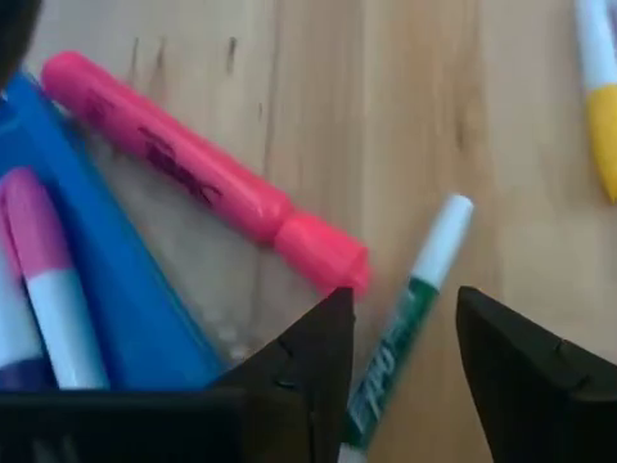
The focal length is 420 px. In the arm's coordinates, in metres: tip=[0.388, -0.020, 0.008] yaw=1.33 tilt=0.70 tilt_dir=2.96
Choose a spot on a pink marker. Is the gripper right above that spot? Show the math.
Pink marker: at (26, 219)
Spot straight below the gripper: (407, 314)
Error right in the image ≈ -0.112 m
Error up in the image ≈ 0.027 m
Image right, in the arm's axes = (cos(yaw), sin(yaw)) = (cos(1.33), sin(1.33)) = (0.238, 0.971)
Image up, in the arm's axes = (-sin(yaw), cos(yaw)) = (-0.971, 0.238)
Move = error right * image right + error up * image up = -0.112 * (0.238, 0.971) + 0.027 * (-0.971, 0.238) = (-0.053, -0.102) m
Target = tip + move = (0.388, -0.020) + (-0.053, -0.102) = (0.335, -0.122) m
Length of the move = sqrt((-0.053)^2 + (-0.102)^2) = 0.115 m
Lined up (within 0.02 m)? 0.115 >= 0.02, so no
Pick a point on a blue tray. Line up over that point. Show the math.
Blue tray: at (157, 351)
Spot straight below the gripper: (407, 314)
Error right in the image ≈ -0.073 m
Error up in the image ≈ -0.010 m
Image right, in the arm's axes = (cos(yaw), sin(yaw)) = (cos(1.33), sin(1.33)) = (0.238, 0.971)
Image up, in the arm's axes = (-sin(yaw), cos(yaw)) = (-0.971, 0.238)
Move = error right * image right + error up * image up = -0.073 * (0.238, 0.971) + (-0.010) * (-0.971, 0.238) = (-0.008, -0.073) m
Target = tip + move = (0.388, -0.020) + (-0.008, -0.073) = (0.380, -0.093) m
Length of the move = sqrt((-0.008)^2 + (-0.073)^2) = 0.073 m
Lined up to begin with (within 0.02 m)? 0.073 >= 0.02, so no
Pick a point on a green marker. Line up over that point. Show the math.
Green marker: at (437, 255)
Spot straight below the gripper: (407, 314)
Error right in the image ≈ 0.009 m
Error up in the image ≈ 0.018 m
Image right, in the arm's axes = (cos(yaw), sin(yaw)) = (cos(1.33), sin(1.33)) = (0.238, 0.971)
Image up, in the arm's axes = (-sin(yaw), cos(yaw)) = (-0.971, 0.238)
Move = error right * image right + error up * image up = 0.009 * (0.238, 0.971) + 0.018 * (-0.971, 0.238) = (-0.015, 0.013) m
Target = tip + move = (0.388, -0.020) + (-0.015, 0.013) = (0.373, -0.007) m
Length of the move = sqrt((-0.015)^2 + 0.013^2) = 0.01985 m
Lined up to begin with (within 0.02 m)? 0.01985 < 0.02, so yes
